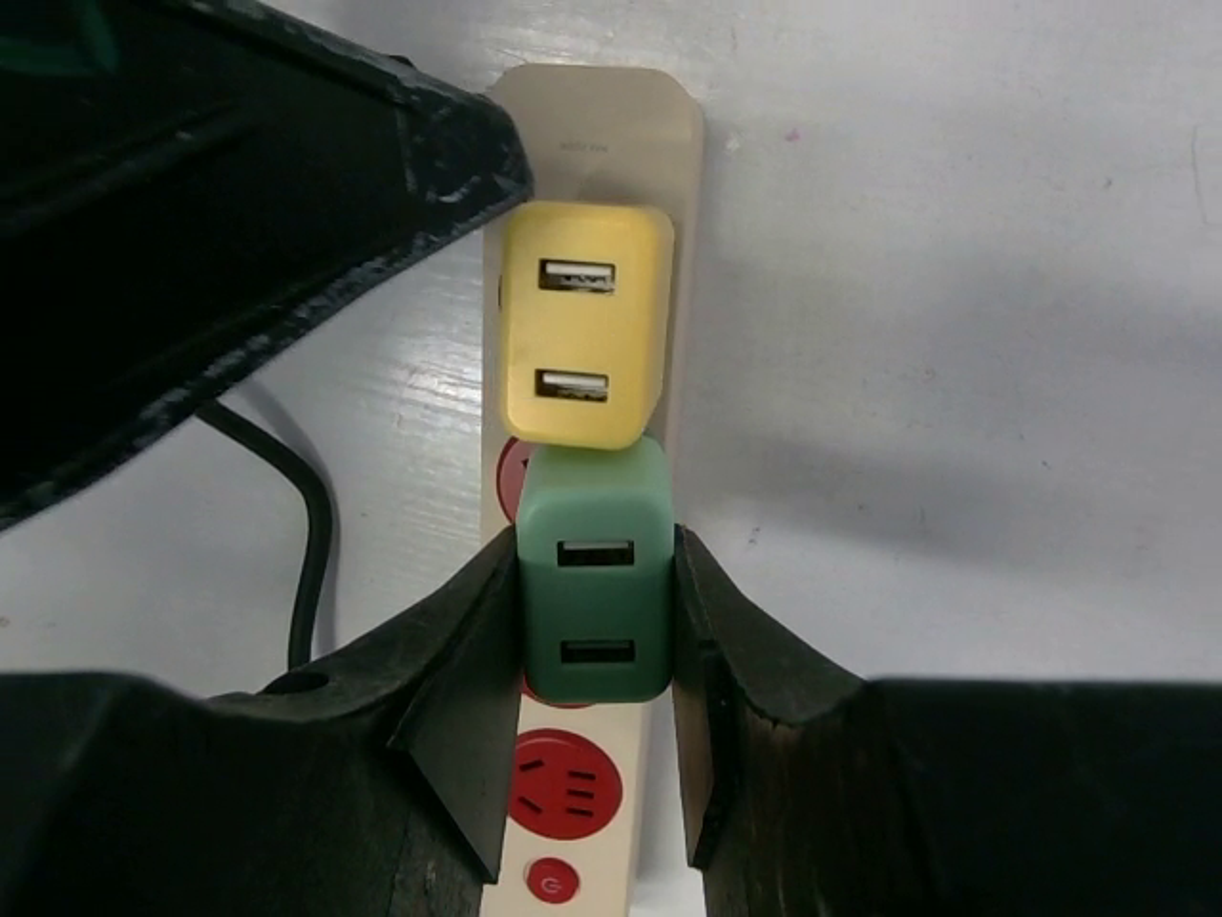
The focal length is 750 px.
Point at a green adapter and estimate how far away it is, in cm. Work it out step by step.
Location: (596, 511)
Edges: (520, 570), (671, 570)
Size in pixels = 671 - 520 = 151 px
True size ≈ 2.5 cm
Distance from the camera = focal length · true size / size in pixels = 750 · 2.5 / 151 = 12.4 cm
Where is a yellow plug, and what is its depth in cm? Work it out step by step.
Location: (583, 266)
Edges: (575, 445), (591, 204)
Size in pixels = √((591 - 575)² + (445 - 204)²) = 242 px
True size ≈ 3.8 cm
Distance from the camera = focal length · true size / size in pixels = 750 · 3.8 / 242 = 11.8 cm
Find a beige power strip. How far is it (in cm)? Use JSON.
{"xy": [613, 134], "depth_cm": 15.4}
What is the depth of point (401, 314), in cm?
20.3
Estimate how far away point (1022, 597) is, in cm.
20.2
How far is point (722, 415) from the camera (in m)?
0.199
